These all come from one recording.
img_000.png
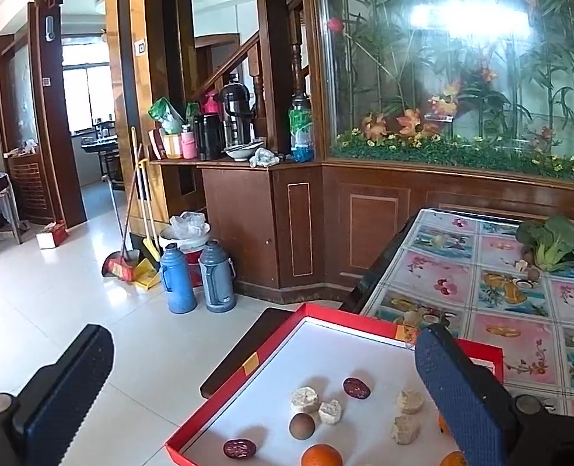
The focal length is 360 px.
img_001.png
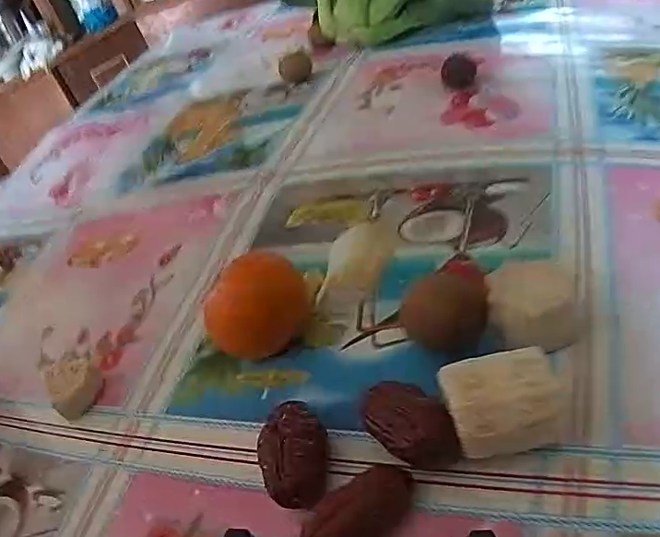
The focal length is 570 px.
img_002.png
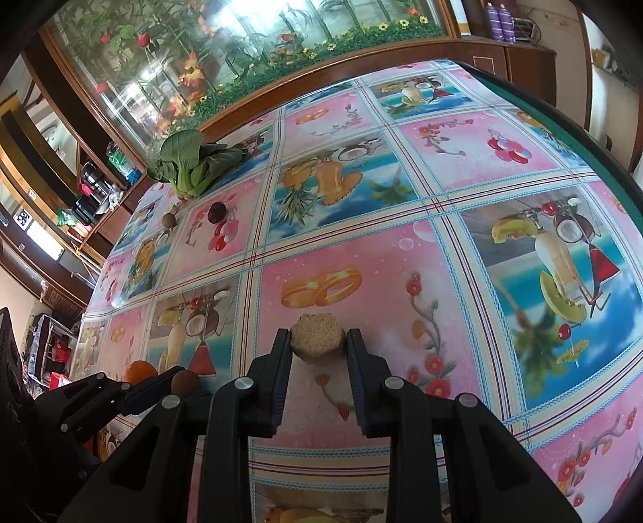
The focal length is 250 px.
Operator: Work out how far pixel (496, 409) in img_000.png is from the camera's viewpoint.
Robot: 6.5 centimeters
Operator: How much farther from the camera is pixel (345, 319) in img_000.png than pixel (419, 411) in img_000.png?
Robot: 12.5 centimeters
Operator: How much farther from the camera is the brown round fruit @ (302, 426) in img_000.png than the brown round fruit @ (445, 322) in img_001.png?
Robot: 12.3 centimeters
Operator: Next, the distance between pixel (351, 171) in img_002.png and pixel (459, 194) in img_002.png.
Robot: 9.7 centimeters
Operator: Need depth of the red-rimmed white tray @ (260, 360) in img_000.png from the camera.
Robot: 36.3 centimeters
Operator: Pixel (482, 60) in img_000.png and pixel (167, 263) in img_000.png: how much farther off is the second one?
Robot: 47.1 centimeters
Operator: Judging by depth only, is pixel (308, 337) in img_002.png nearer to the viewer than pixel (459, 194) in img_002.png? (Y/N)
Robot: Y
